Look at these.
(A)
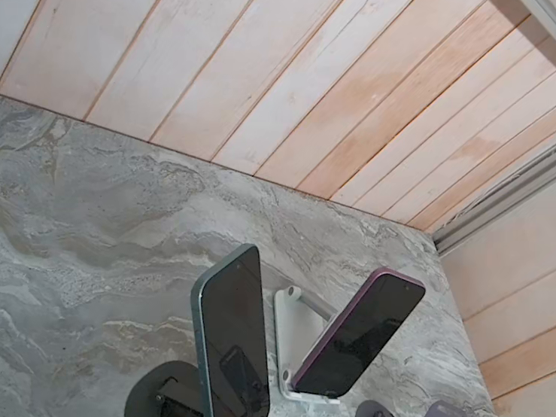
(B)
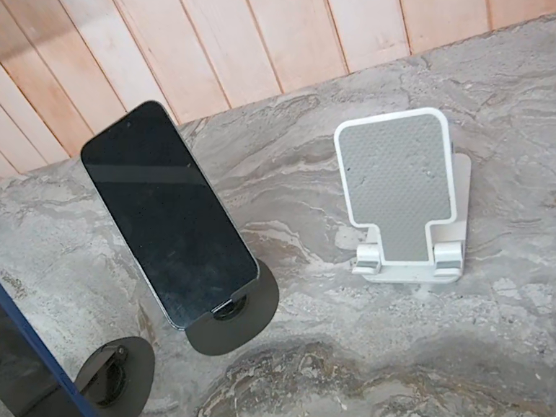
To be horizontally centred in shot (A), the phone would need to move left.
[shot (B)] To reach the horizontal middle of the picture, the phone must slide right.
